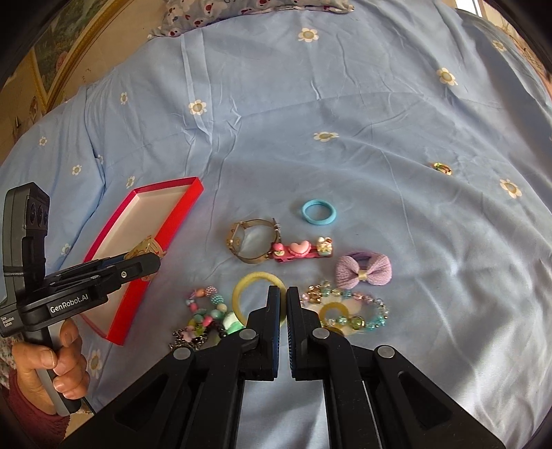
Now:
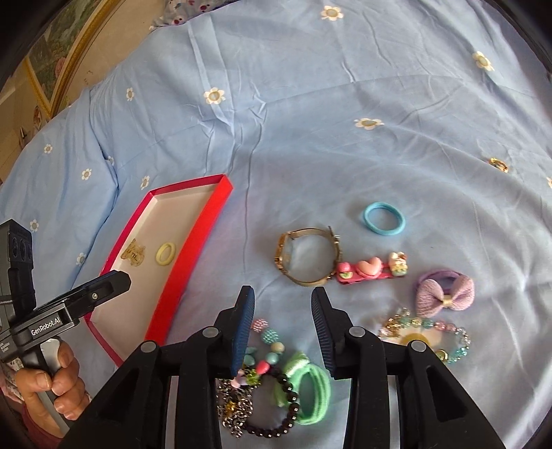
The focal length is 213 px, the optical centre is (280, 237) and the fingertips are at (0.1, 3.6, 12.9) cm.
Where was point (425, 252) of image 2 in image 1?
[350, 238]
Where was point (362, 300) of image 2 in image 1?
[292, 273]
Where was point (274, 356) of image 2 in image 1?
[216, 312]
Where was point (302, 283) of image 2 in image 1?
[246, 260]
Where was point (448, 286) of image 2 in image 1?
[365, 263]
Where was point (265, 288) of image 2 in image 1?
[219, 265]
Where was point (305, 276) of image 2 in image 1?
[250, 255]
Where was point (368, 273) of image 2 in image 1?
[297, 251]
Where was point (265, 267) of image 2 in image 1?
[221, 250]
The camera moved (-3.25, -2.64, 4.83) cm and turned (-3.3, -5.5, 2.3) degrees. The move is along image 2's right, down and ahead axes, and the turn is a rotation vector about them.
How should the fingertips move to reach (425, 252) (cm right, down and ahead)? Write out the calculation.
Same point in image 1: (350, 238)
Lens distortion: too large to triangulate
Depth by eye ≈ 14.7 cm
Right of the camera ≈ 12.0 cm
Down from the camera ≈ 1.3 cm
From the fingertips = (right, down, depth) - fingertips = (12.0, 1.3, 14.7) - (0.1, 3.6, 12.9) = (11.9, -2.3, 1.8) cm
Is that point where the fingertips would close? no
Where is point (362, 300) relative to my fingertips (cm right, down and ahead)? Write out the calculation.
Same point in image 1: (292, 273)
Lens distortion: too large to triangulate
Depth by eye ≈ 15.0 cm
Right of the camera ≈ 6.3 cm
Down from the camera ≈ 4.9 cm
From the fingertips = (right, down, depth) - fingertips = (6.3, 4.9, 15.0) - (0.1, 3.6, 12.9) = (6.2, 1.3, 2.1) cm
Is that point where the fingertips would close? no
